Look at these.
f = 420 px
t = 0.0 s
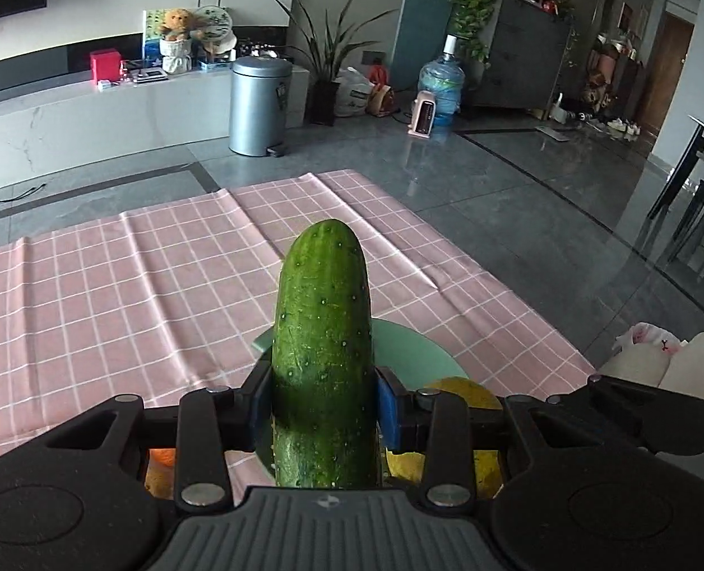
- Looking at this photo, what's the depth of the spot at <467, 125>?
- 2.58 m
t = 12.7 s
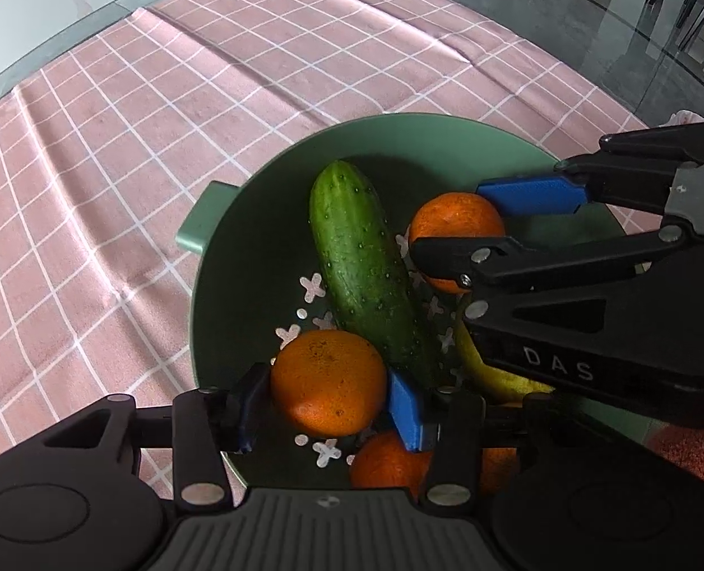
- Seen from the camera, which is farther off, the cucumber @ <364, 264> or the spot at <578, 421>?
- the cucumber @ <364, 264>
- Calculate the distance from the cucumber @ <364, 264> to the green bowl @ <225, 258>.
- 0.06 m
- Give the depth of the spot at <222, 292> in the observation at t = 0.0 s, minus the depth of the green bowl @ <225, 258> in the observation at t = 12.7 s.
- 0.33 m
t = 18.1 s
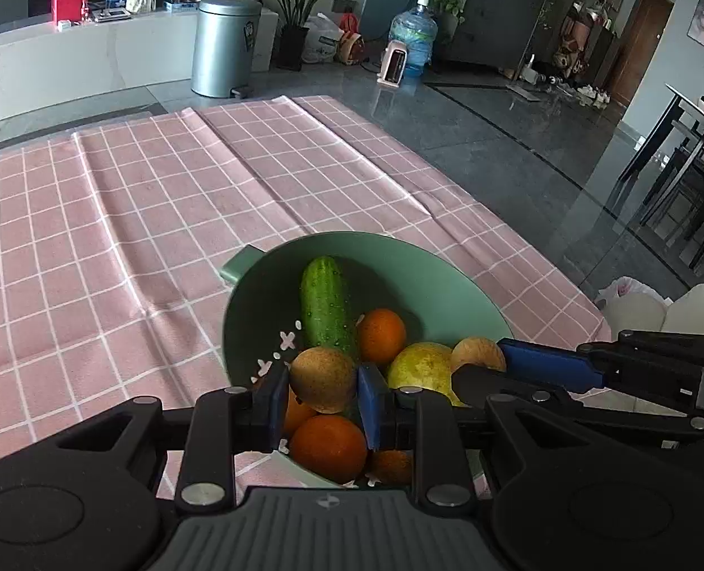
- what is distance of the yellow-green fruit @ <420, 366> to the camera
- 0.27 m
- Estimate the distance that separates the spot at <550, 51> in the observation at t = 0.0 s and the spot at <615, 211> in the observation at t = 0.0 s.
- 1.59 m
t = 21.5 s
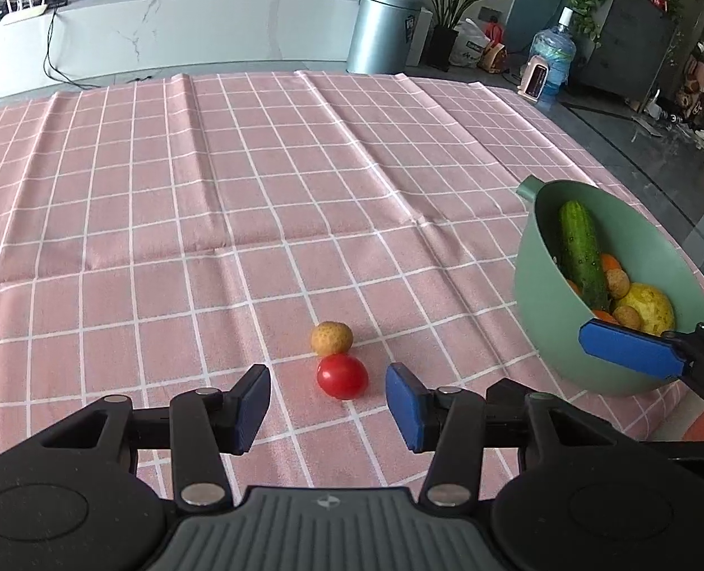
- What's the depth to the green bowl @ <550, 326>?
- 0.26 m
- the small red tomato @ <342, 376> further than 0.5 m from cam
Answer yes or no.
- no
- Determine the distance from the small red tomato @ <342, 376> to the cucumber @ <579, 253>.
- 0.21 m
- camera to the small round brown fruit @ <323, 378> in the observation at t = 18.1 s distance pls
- 0.14 m
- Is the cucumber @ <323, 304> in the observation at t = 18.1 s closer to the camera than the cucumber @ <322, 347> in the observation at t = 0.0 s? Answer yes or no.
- no
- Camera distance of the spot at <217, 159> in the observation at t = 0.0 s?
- 1.60 m
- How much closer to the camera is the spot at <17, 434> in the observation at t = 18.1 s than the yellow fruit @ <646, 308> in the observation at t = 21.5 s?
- 0.08 m
